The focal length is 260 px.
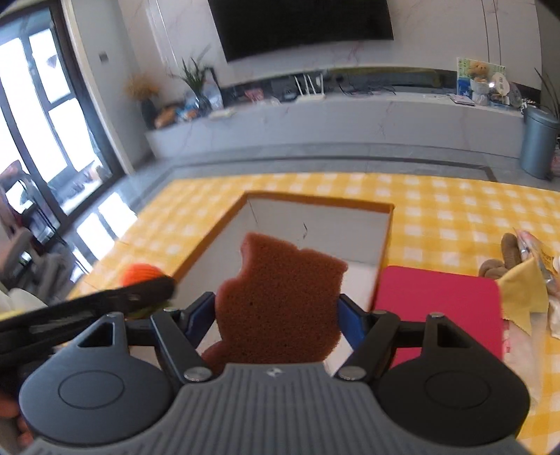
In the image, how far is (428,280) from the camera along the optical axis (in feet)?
0.64

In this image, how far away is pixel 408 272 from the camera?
0.20m

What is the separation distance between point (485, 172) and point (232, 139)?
1.72 metres

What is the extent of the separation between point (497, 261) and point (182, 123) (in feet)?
7.23

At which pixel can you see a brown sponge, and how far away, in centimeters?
[280, 300], 11.7 centimeters

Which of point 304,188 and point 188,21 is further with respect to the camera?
point 188,21

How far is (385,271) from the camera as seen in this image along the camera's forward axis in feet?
0.70

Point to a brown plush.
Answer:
[507,252]

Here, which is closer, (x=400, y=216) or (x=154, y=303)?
(x=154, y=303)

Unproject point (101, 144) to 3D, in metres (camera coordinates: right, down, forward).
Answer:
(-1.675, -0.880, 2.008)

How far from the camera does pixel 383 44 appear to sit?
1226 millimetres

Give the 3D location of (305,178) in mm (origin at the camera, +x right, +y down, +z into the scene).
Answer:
(66, -127, 577)

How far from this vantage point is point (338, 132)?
1554mm

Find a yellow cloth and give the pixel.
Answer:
(521, 294)

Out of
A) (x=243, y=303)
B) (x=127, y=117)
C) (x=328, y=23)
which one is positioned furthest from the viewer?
(x=127, y=117)

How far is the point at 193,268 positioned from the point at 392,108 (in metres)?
1.51

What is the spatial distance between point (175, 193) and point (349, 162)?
3.429 feet

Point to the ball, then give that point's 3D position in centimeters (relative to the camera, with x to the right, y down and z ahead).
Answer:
(141, 273), at (-9.6, 2.7, 17.0)

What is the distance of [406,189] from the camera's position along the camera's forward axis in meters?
0.47

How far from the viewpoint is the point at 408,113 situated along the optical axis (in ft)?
4.23

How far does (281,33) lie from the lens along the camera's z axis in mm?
1330
